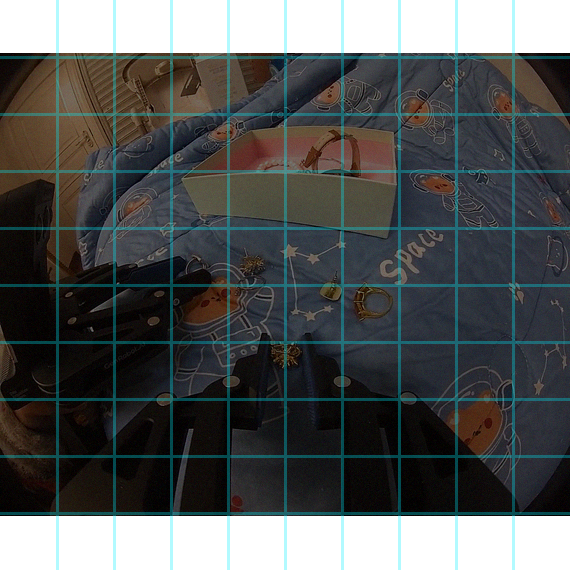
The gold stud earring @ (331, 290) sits 14.0 cm from the camera.
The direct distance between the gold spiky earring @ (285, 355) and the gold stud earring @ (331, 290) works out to 5.2 cm.
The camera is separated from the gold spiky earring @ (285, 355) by 11.6 cm.
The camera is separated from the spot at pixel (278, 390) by 10.4 cm.
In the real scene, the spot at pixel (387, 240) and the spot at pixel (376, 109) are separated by 26.6 cm, point to point.
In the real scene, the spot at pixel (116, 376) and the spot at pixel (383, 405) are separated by 11.7 cm, point to point.
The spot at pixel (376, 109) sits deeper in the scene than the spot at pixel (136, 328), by 15.3 cm.
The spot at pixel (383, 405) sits 6.4 cm from the camera.
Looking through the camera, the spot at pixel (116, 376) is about 7.5 cm away.
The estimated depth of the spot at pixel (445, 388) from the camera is 8.7 cm.
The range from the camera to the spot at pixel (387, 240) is 15.4 cm.
